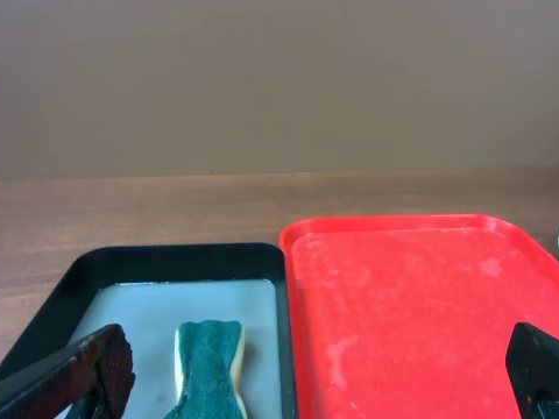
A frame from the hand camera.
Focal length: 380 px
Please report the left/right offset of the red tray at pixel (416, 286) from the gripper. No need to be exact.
10 cm to the right.
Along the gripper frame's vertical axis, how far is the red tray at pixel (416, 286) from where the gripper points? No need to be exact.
17 cm down.
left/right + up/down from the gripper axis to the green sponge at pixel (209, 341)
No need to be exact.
8 cm to the left, 13 cm down.
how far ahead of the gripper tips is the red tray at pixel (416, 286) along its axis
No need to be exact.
~24 cm.
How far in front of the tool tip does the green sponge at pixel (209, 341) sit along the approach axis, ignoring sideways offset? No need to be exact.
~13 cm.
